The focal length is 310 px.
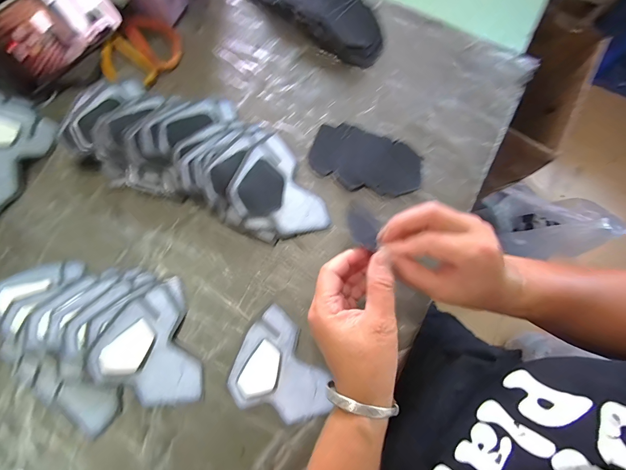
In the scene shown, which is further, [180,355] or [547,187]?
[547,187]

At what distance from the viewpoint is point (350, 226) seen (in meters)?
0.327

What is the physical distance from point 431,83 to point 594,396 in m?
0.380

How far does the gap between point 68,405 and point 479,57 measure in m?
0.644

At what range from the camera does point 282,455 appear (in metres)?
0.320

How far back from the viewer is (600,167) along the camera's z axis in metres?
1.419

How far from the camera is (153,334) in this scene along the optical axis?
1.100 feet

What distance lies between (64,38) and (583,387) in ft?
2.027

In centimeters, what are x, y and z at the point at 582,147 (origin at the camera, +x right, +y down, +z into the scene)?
(115.3, -37.2, 138.4)

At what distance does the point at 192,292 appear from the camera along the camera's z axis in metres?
0.359

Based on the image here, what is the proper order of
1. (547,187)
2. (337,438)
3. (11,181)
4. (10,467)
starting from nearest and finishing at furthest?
(337,438), (10,467), (11,181), (547,187)

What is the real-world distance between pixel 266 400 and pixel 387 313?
17.7cm

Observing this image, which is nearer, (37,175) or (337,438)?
(337,438)

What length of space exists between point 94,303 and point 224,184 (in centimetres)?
19.2

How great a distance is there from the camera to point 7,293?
34.2cm

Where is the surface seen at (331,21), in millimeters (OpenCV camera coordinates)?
(24, -273, 404)

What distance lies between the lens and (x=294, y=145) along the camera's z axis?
400mm

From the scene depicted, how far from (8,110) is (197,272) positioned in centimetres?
29.5

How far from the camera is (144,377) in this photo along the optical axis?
0.326 meters

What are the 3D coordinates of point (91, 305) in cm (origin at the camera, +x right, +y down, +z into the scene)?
(-24.0, 7.7, 33.3)

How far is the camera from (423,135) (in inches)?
16.14

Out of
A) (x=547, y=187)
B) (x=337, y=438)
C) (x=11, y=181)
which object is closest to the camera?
(x=337, y=438)

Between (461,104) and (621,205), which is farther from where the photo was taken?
(621,205)
